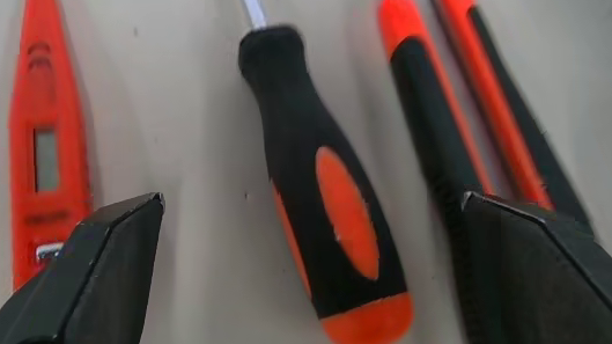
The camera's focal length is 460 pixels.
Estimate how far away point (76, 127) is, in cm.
12.2
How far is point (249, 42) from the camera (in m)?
0.127
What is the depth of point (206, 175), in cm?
12.7
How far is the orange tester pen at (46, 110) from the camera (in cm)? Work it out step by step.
Actual size ≈ 1.8 cm
Edges: (10, 112), (80, 110)
Size in the image = √((80 − 10)² + (112 − 110)²) = 70 px
Depth = focal length × actual size / size in the image = 460 × 1.8 / 70 = 11.8 cm
